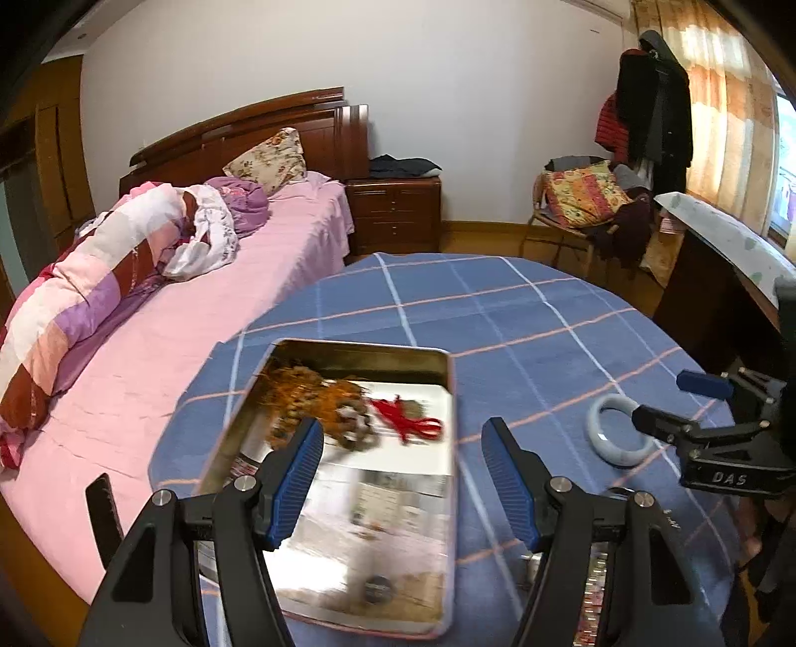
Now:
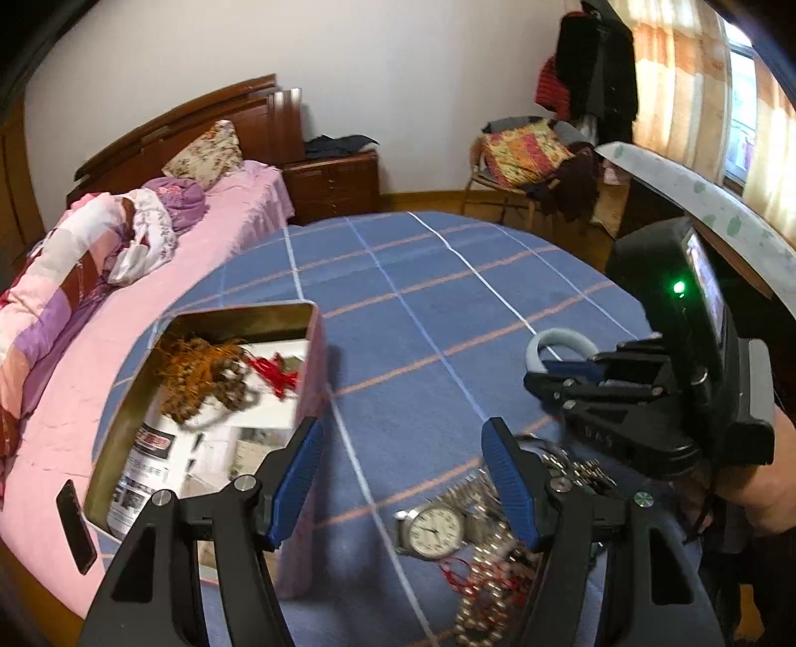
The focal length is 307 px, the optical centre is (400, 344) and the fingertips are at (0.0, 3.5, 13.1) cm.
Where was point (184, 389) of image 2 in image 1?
[295, 423]
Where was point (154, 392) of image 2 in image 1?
[253, 421]
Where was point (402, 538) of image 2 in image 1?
[527, 576]
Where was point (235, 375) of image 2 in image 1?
[352, 413]
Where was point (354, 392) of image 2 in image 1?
[475, 441]
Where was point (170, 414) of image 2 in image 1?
[277, 447]
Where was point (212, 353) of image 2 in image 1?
[323, 386]
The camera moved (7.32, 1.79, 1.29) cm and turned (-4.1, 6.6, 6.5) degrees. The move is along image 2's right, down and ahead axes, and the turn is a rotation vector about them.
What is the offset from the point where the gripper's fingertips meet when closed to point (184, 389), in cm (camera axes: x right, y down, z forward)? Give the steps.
Same point in image 1: (295, 423)
Lens distortion: too large to triangulate
Estimated depth ≈ 19.3 cm
Right of the camera ≈ -16.8 cm
Down from the camera ≈ 3.5 cm
Offset = (right, down, depth) − fingertips = (-16.8, 3.5, 19.3) − (0.0, 3.5, 13.1) = (-16.8, 0.0, 6.2) cm
Is that point where the fingertips would close? no
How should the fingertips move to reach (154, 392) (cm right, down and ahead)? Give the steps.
Same point in image 1: (253, 421)
Lens distortion: too large to triangulate
Estimated depth ≈ 19.1 cm
Right of the camera ≈ -20.4 cm
Down from the camera ≈ 4.0 cm
Offset = (right, down, depth) − fingertips = (-20.4, 4.0, 19.1) − (0.0, 3.5, 13.1) = (-20.4, 0.5, 6.0) cm
Is that point where the fingertips would close? no
